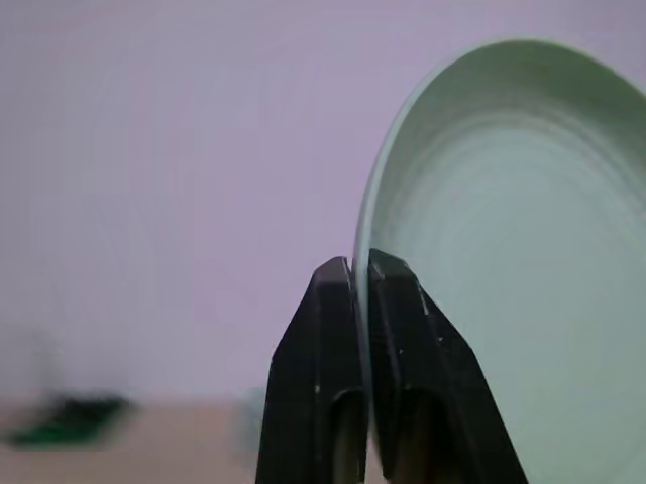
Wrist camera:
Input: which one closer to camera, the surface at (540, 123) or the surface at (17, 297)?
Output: The surface at (540, 123)
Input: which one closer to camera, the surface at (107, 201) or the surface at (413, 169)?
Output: The surface at (413, 169)
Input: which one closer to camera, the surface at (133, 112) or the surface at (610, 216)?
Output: The surface at (610, 216)
